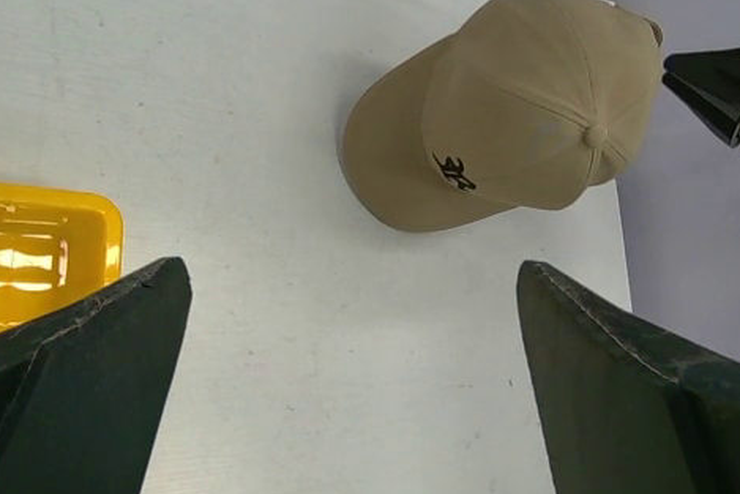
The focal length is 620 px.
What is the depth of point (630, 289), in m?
0.900
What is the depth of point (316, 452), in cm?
49.6
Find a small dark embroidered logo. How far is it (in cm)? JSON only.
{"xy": [453, 171], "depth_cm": 49.4}
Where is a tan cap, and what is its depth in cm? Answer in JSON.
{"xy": [523, 111], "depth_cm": 43.1}
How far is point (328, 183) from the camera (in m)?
0.553
